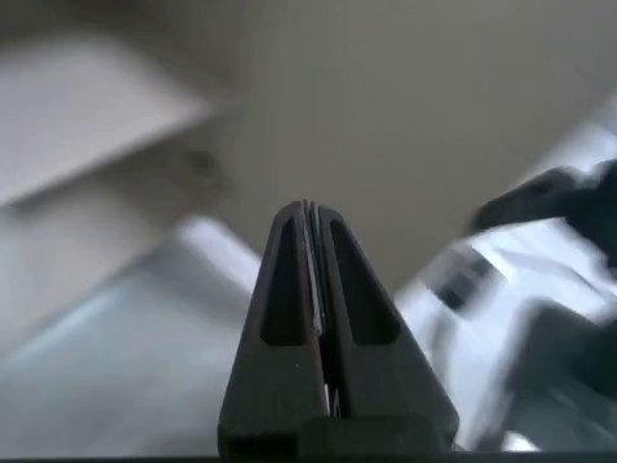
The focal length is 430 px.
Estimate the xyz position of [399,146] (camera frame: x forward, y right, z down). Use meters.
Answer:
(0.542, 0.113, -0.106)

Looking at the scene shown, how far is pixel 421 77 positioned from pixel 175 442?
661mm

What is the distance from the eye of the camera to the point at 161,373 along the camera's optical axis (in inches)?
28.77

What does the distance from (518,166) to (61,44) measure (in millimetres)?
602

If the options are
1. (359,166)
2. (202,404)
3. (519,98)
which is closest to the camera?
(519,98)

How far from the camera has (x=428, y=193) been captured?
56.9 cm

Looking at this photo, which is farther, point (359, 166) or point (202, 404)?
point (202, 404)

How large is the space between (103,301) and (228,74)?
0.461 m

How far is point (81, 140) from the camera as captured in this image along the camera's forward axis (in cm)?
45.9

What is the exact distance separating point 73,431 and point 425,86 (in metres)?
0.705

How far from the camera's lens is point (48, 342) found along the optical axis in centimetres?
67.9

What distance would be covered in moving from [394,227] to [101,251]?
1.544 feet

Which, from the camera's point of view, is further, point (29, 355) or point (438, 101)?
point (29, 355)

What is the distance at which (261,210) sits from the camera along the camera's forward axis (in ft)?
2.410

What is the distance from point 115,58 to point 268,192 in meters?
0.297

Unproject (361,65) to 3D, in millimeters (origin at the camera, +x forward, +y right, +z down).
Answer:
(504, 61, -194)

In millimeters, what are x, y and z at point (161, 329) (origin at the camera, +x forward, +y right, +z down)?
(769, -274, 182)

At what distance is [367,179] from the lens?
1.959 ft

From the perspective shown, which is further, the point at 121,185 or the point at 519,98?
the point at 121,185

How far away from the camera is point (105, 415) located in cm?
66.3

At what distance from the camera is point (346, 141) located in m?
0.574

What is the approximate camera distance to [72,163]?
1.416 feet

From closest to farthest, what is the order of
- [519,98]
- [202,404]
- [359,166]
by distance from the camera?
1. [519,98]
2. [359,166]
3. [202,404]
